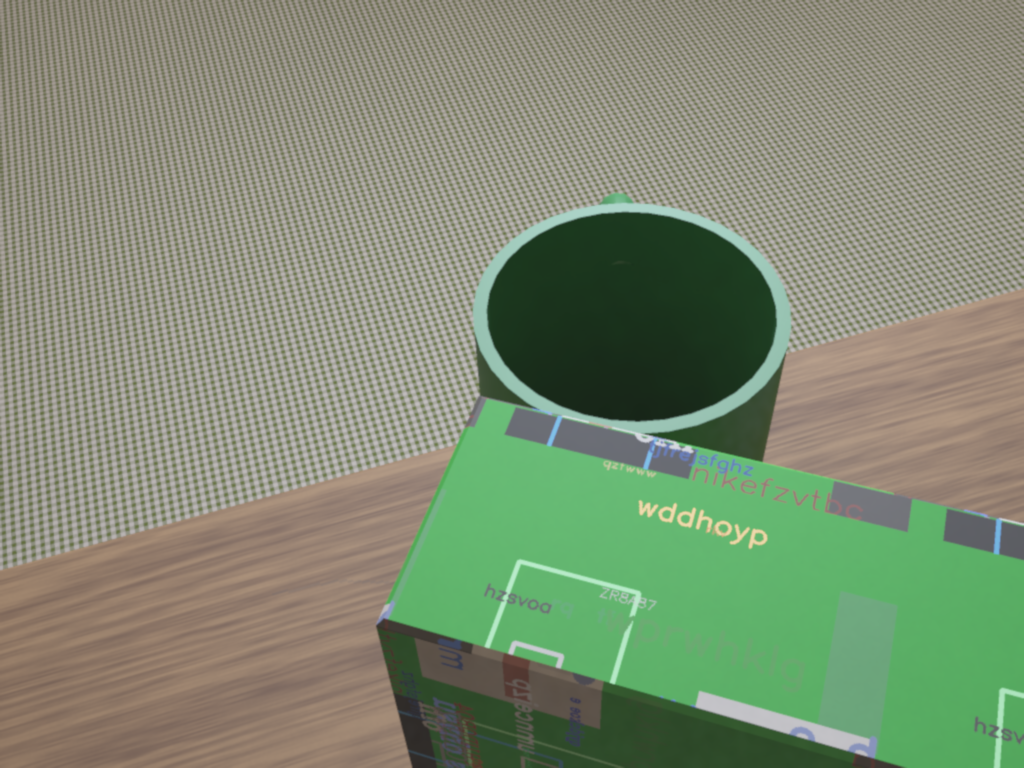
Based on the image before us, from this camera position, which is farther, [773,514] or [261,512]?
[261,512]

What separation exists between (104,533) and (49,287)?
0.375 meters

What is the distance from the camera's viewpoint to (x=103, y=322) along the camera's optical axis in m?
1.346

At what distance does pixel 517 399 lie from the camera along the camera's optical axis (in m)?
0.243

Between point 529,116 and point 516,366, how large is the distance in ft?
4.310

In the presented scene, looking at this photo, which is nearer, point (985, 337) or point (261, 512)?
point (261, 512)

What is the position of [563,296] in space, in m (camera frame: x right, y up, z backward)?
(0.013, 0.022, -0.294)

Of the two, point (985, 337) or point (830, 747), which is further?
point (985, 337)

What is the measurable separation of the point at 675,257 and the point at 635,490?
0.148 metres

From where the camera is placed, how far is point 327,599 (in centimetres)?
33.2

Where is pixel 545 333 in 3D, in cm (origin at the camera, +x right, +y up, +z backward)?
(0.9, 1.3, -30.1)

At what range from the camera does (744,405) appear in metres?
0.240

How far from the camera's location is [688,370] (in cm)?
31.1

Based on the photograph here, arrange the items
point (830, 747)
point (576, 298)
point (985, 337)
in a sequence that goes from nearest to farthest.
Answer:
point (830, 747)
point (576, 298)
point (985, 337)

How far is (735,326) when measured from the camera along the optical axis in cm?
28.4

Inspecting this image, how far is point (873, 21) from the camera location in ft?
5.502

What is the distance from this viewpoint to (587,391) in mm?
327

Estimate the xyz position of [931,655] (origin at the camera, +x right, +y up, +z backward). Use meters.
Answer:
(0.046, -0.030, -0.130)

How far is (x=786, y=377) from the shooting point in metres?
0.379

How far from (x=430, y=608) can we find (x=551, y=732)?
0.023 m

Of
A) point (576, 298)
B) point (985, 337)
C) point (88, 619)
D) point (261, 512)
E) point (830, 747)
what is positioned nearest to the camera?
point (830, 747)

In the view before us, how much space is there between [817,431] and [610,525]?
0.777 ft

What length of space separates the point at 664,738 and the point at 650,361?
0.189 m
